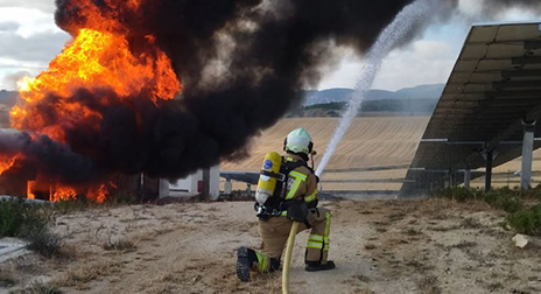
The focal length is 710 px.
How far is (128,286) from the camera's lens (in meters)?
8.17

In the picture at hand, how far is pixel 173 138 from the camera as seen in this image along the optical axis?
21.2 metres

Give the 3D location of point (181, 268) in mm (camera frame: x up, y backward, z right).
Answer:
(-1570, -9053, -1147)

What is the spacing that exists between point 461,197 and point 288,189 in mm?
6153

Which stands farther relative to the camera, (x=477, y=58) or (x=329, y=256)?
(x=477, y=58)

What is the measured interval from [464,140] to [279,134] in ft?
152

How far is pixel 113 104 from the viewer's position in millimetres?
20376

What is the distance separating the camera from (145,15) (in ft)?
66.5

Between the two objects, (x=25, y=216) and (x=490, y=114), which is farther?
(x=490, y=114)

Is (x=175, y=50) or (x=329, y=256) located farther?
(x=175, y=50)

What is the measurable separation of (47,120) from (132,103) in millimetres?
2569

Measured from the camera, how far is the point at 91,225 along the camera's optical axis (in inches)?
504

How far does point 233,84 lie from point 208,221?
940 cm

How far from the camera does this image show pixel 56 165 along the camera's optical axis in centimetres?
1939

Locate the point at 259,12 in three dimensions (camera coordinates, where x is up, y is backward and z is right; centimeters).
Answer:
(412, -2198, -35)

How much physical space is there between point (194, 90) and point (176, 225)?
9576 millimetres

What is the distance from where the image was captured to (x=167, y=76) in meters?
21.6

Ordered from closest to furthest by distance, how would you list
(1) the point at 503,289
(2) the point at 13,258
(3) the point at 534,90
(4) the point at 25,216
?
(1) the point at 503,289
(2) the point at 13,258
(4) the point at 25,216
(3) the point at 534,90

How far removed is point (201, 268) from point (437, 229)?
12.8 ft

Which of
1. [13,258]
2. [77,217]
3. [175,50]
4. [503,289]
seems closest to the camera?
[503,289]

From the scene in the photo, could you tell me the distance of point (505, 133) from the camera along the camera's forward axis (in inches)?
865

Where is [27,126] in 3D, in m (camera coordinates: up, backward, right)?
(0.62, -20.74, -7.27)

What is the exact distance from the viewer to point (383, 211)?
13.5 metres
